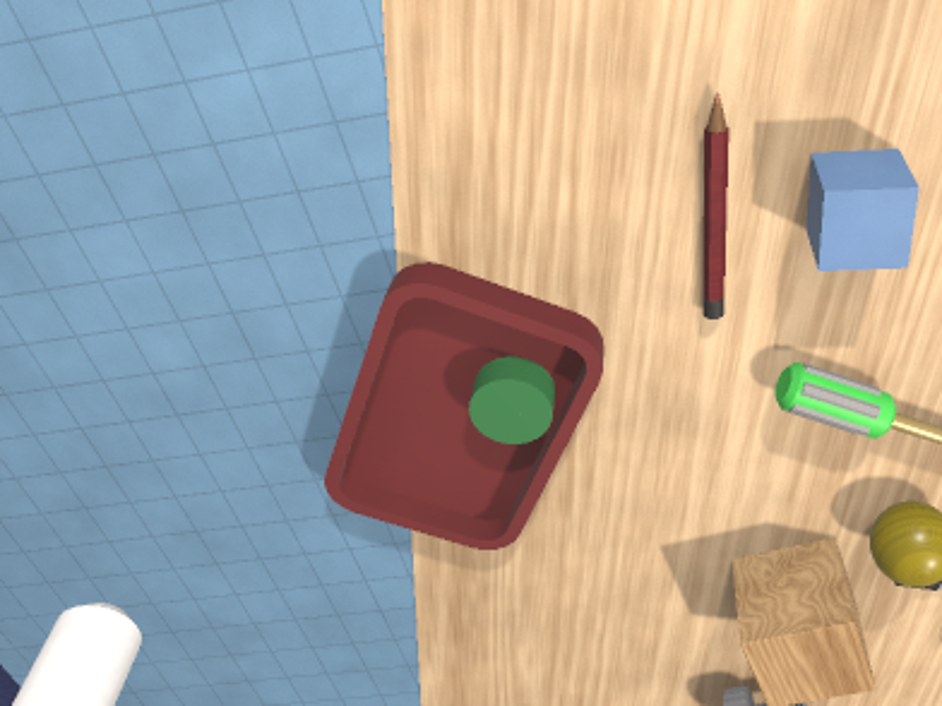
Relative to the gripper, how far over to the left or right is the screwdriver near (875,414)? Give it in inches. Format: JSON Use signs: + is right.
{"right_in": 5}
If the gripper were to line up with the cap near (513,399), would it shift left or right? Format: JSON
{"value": "left"}
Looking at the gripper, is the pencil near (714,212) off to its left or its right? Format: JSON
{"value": "right"}
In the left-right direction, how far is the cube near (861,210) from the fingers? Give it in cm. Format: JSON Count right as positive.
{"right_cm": 10}
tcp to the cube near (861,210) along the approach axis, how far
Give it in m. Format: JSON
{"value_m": 0.25}
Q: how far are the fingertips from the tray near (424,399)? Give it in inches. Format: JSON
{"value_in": 14}
